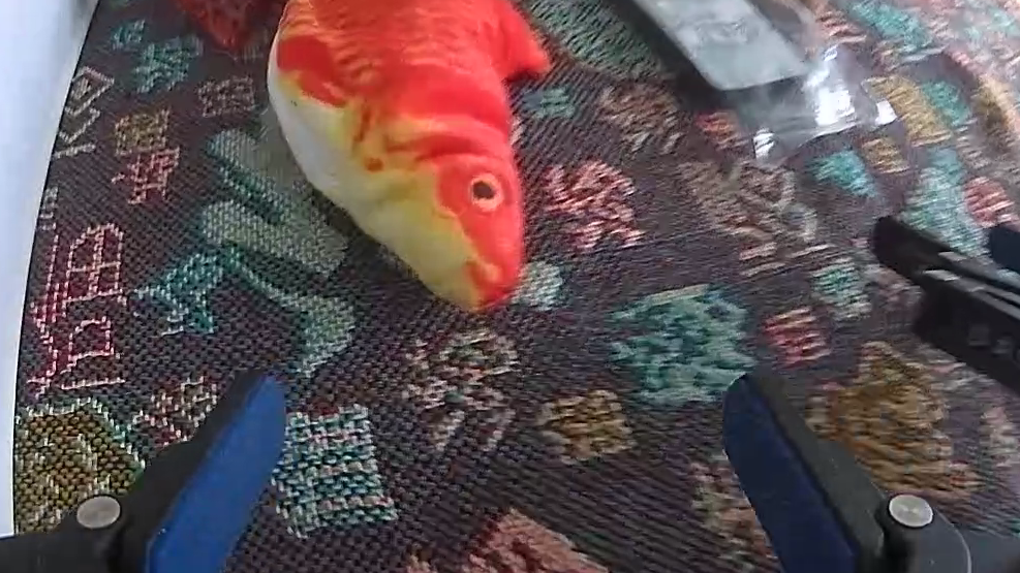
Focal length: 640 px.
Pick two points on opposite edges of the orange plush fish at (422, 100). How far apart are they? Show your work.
True span ~ 8.3 cm
Edge pixels: (267, 80), (512, 113)
Span in the image = sqrt((512 - 267)**2 + (113 - 80)**2) = 247 px
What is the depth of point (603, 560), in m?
0.15
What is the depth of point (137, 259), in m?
0.19
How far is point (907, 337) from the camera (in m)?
0.20
